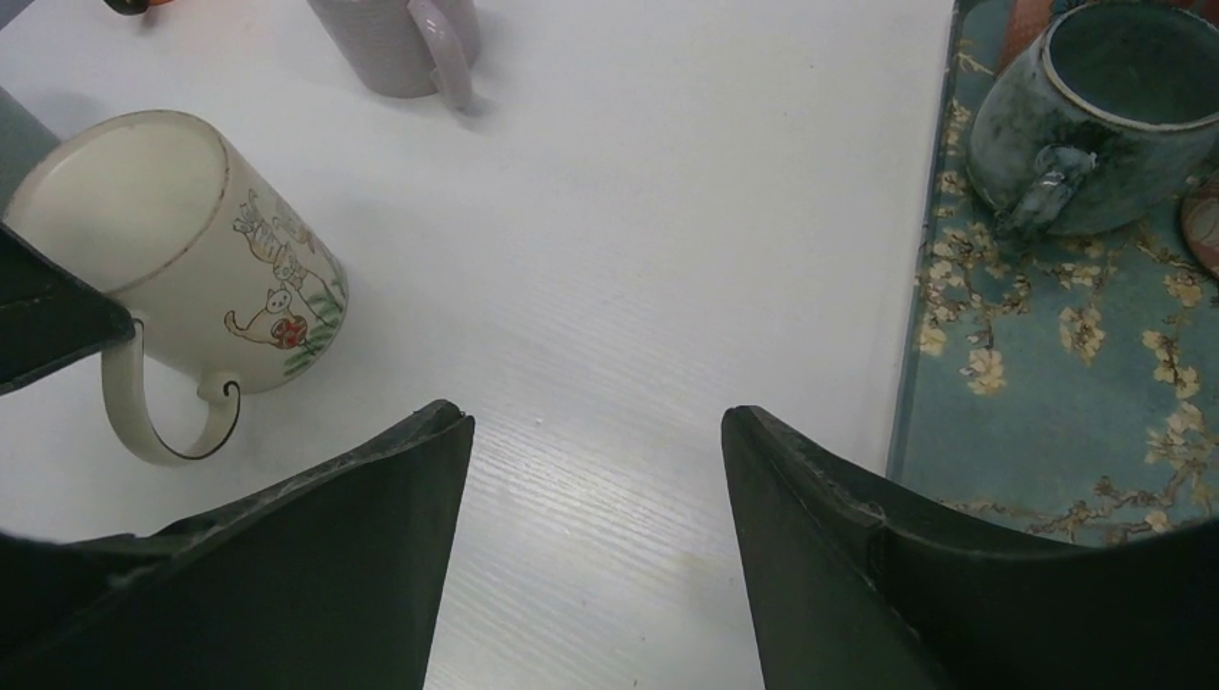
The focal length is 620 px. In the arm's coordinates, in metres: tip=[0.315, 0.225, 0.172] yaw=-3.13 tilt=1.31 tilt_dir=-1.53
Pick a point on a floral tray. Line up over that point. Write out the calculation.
Floral tray: at (1055, 434)
Spot straight below the gripper: (629, 524)
Gap right in the image ≈ 0.203 m
Gap up in the image ≈ 0.039 m
Image right, in the arm's axes = (cos(yaw), sin(yaw)) = (cos(-3.13), sin(-3.13)) = (-1.000, -0.012)
Image up, in the arm's axes = (-sin(yaw), cos(yaw)) = (0.012, -1.000)
Move = gap right × image right + gap up × image up = 0.203 × (-1.000, -0.012) + 0.039 × (0.012, -1.000) = (-0.203, -0.041) m
Goal = tip + move = (0.315, 0.225) + (-0.203, -0.041) = (0.112, 0.184) m
Distance to move = √((-0.203)² + (-0.041)²) = 0.207 m
Lined up already (within 0.02 m)? 0.207 ≥ 0.02, so no
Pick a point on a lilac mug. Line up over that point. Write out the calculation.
Lilac mug: at (408, 42)
Spot straight below the gripper: (629, 524)
Gap right in the image ≈ -0.130 m
Gap up in the image ≈ 0.277 m
Image right, in the arm's axes = (cos(yaw), sin(yaw)) = (cos(-3.13), sin(-3.13)) = (-1.000, -0.012)
Image up, in the arm's axes = (-sin(yaw), cos(yaw)) = (0.012, -1.000)
Move = gap right × image right + gap up × image up = -0.130 × (-1.000, -0.012) + 0.277 × (0.012, -1.000) = (0.133, -0.275) m
Goal = tip + move = (0.315, 0.225) + (0.133, -0.275) = (0.448, -0.050) m
Distance to move = √(0.133² + (-0.275)²) = 0.305 m
Lined up already (within 0.02 m)? 0.305 ≥ 0.02, so no
